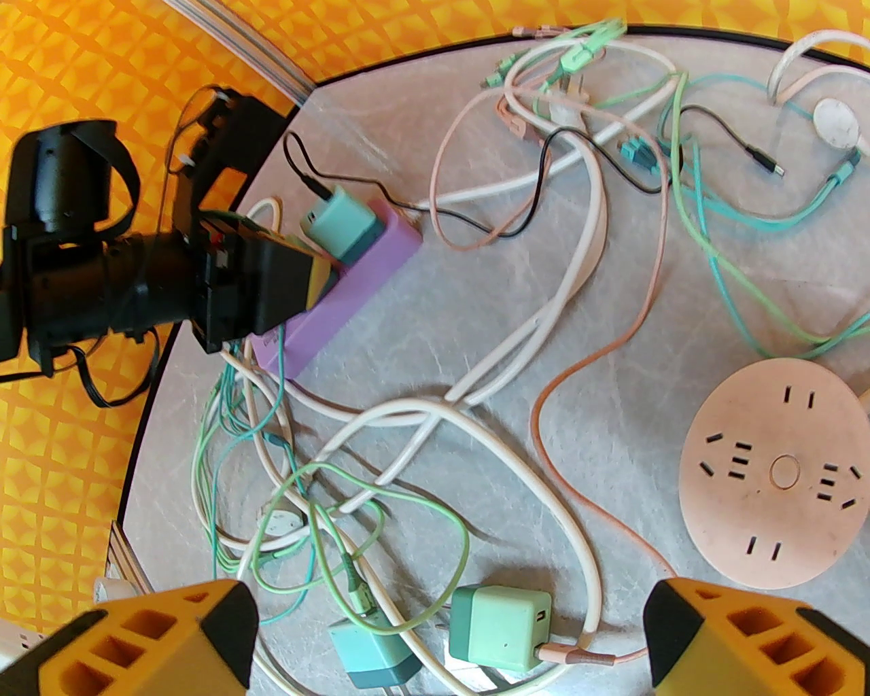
(1) Please estimate the fingertips' distance from the purple power strip seen at (309, 332).
Options: 27.8 centimetres | 13.4 centimetres
Solution: 27.8 centimetres
(2) Along the approach direction, how far must the gripper still advance to reach the white adapter seen at (775, 465)?
Options: 5.5 centimetres | 3.8 centimetres | 11.8 centimetres | 8.1 centimetres
Solution: 5.5 centimetres
(3) right of the claw: the white adapter seen at (775, 465)?
Options: No | Yes
Solution: Yes
